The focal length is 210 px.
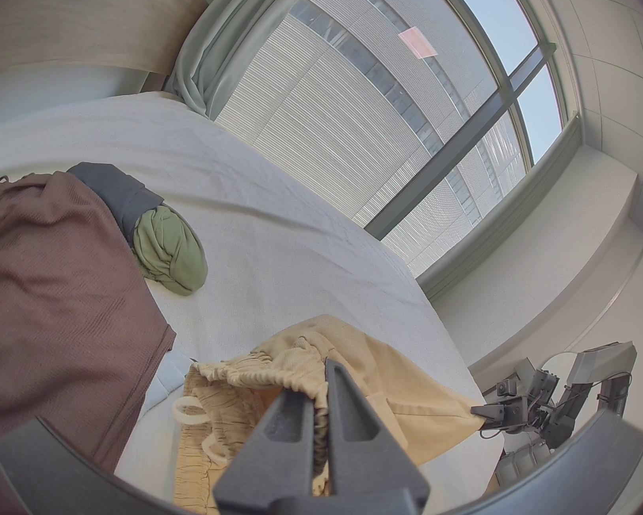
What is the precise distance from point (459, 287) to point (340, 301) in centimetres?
196.2

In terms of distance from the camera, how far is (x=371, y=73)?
0.932 m

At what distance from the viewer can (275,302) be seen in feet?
1.127

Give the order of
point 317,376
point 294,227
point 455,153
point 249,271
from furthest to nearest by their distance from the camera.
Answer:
point 455,153 → point 294,227 → point 249,271 → point 317,376

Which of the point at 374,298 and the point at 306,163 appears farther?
the point at 306,163

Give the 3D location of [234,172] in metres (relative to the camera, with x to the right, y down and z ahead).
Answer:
(-0.271, -0.266, 0.582)

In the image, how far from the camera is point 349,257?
764mm

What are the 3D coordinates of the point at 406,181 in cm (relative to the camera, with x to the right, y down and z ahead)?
(63.6, -56.1, 141.8)

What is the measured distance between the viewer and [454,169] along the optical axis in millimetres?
1327

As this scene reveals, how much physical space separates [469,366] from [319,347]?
84.71 inches

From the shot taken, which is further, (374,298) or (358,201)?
(358,201)

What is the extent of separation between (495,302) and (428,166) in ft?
4.539

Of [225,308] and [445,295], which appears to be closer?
[225,308]

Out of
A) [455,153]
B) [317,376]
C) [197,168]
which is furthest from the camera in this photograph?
[455,153]

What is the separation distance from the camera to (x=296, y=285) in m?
0.418

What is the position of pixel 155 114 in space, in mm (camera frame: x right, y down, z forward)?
(-542, -469, 464)

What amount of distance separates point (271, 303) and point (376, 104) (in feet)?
4.266

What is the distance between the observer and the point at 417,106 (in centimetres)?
108.8

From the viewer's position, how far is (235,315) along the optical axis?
0.886 feet

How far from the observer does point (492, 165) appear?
1352 millimetres

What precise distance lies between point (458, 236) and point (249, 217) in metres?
1.920

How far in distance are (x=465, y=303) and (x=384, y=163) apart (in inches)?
61.07

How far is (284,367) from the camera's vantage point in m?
0.071
